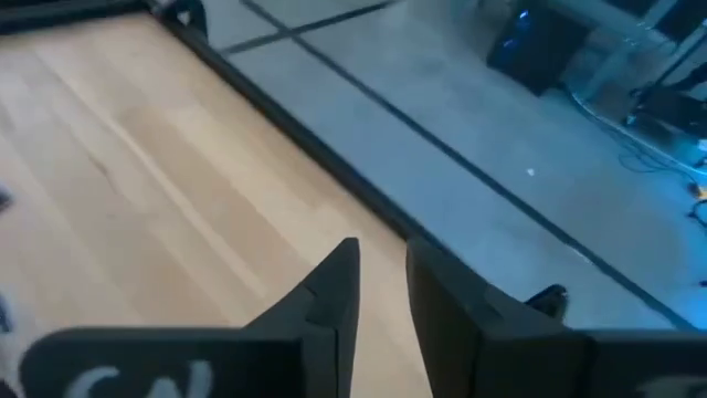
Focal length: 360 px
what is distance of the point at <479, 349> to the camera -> 6.3 cm
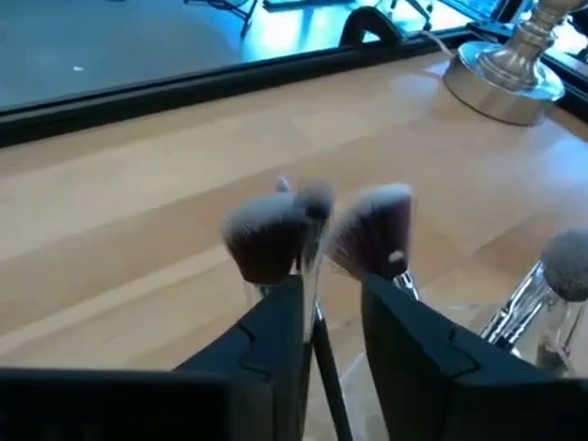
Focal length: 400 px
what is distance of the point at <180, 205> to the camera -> 28.3 cm
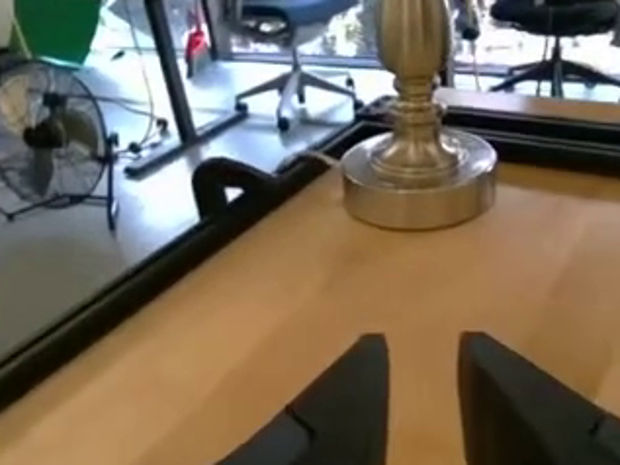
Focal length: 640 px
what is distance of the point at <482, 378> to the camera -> 8.6 cm
